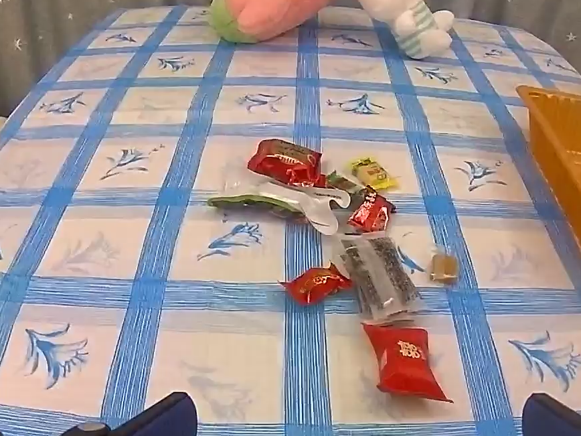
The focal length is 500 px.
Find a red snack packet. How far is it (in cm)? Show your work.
Pixel: (286, 161)
Edge pixels: (255, 152), (319, 173)
Apparent size = sqrt((319 - 255)^2 + (173 - 152)^2) = 67 px
Real size ≈ 6.1 cm
Depth = focal length * real size / apparent size = 500 * 6.1 / 67 = 45.5 cm
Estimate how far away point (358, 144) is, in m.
0.498
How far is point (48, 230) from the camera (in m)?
0.370
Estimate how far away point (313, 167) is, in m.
0.438
